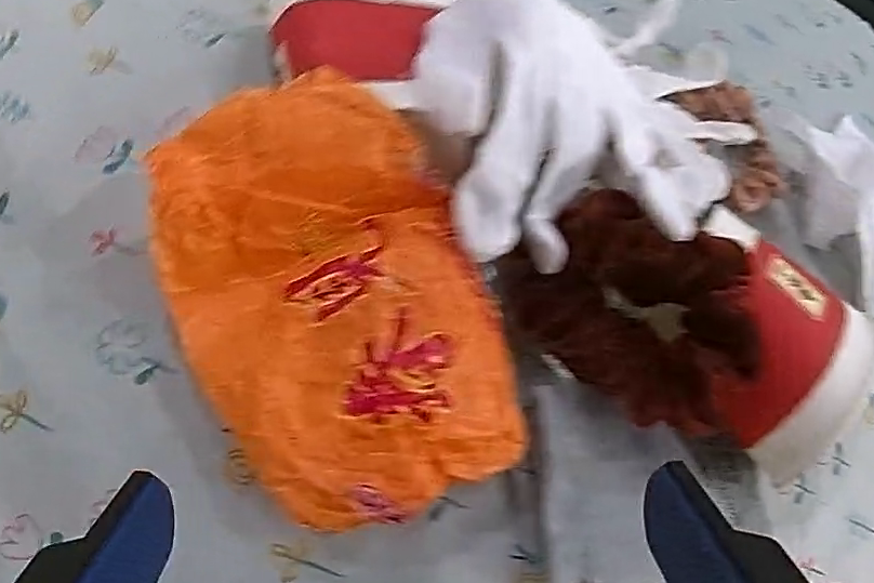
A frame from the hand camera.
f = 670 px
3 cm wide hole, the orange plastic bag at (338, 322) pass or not No
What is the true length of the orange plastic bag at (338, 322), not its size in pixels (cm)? 12.6 cm
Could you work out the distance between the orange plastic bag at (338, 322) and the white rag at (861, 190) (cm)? 26.0 cm
